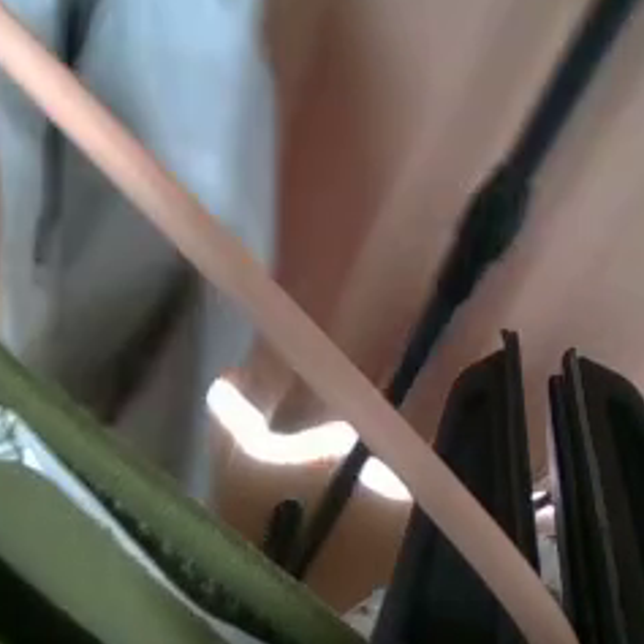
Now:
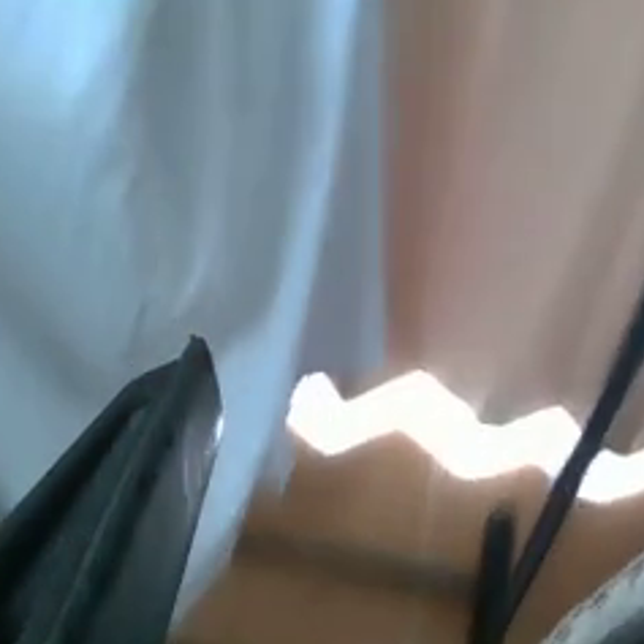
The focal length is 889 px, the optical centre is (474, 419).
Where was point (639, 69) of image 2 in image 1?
[438, 142]
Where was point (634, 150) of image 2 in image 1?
[431, 212]
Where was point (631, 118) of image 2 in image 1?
[430, 183]
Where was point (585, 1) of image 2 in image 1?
[388, 73]
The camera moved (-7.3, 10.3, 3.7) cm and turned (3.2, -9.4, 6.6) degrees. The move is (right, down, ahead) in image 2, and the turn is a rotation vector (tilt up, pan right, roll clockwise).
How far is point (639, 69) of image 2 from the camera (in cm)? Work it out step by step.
In image 1: (438, 142)
Lens distortion: small
Without the rotation = (438, 142) rotated by (-3.2, 9.4, -6.6) degrees = (555, 192)
Parallax in y = 192 - 69 = 123 px
Pixels from centre = 192 - 419 = -227 px
Depth = (focal length * move down - pixels from centre * move ahead) / parallax = (889 * 10.3 - (-227) * 3.7) / 123 = (9156.7 - (-839.9)) / 123 = 9996.6 / 123 = 81.3 cm
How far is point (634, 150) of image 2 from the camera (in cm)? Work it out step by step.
In image 1: (431, 212)
Lens distortion: small
Without the rotation = (431, 212) rotated by (-3.2, 9.4, -6.6) degrees = (556, 261)
Parallax in y = 261 - 150 = 111 px
Pixels from centre = 261 - 419 = -158 px
Depth = (focal length * move down - pixels from centre * move ahead) / parallax = (889 * 10.3 - (-158) * 3.7) / 111 = (9156.7 - (-584.6)) / 111 = 9741.3 / 111 = 87.8 cm
